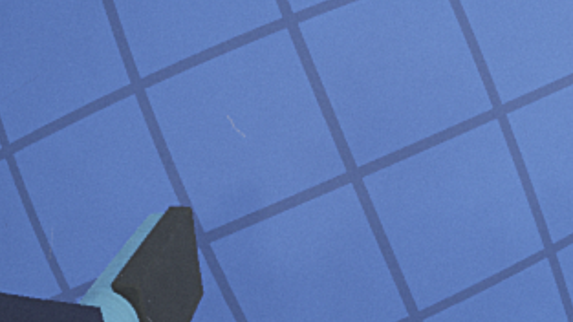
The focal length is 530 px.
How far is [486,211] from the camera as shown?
0.620ft

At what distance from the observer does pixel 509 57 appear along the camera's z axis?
0.19 meters

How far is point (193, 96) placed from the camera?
188mm

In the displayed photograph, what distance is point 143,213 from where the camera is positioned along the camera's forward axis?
0.625 feet

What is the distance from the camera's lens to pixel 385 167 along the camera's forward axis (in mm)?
188

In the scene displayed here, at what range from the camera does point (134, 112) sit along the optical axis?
18.8 cm

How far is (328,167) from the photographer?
0.19m

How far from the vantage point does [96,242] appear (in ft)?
0.63

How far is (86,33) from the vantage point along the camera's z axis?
0.19 m
